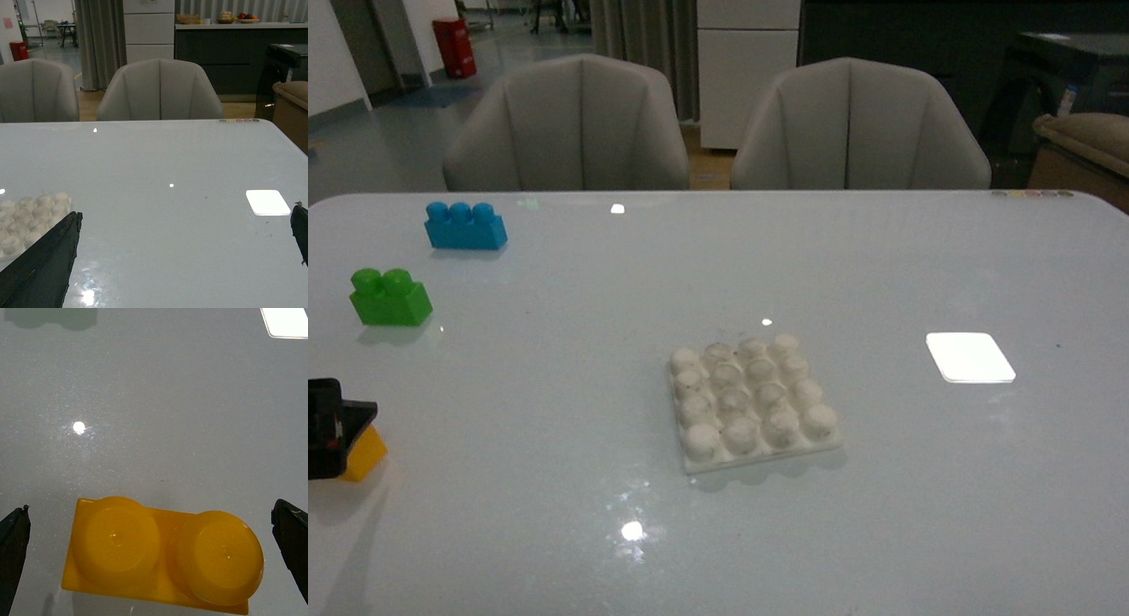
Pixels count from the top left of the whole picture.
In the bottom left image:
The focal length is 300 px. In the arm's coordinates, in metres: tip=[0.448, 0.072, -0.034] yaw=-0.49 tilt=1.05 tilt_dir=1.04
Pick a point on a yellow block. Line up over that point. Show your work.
Yellow block: pixel (165, 551)
Where the gripper would land: (141, 503)
Gap right in the picture ≈ 0.007 m
Gap up in the picture ≈ -0.017 m
Picture right, in the arm's axes = (cos(yaw), sin(yaw)) = (cos(-0.49), sin(-0.49)) = (0.882, -0.471)
Picture up, in the arm's axes = (-sin(yaw), cos(yaw)) = (0.471, 0.882)
Move = gap right × picture right + gap up × picture up = 0.007 × (0.882, -0.471) + (-0.017) × (0.471, 0.882) = (-0.002, -0.018) m
New position = tip + move = (0.448, 0.072) + (-0.002, -0.018) = (0.446, 0.054) m
Length of the move = √((-0.002)² + (-0.018)²) = 0.018 m
Already lined up (within 0.02 m)? 0.018 < 0.02, so yes
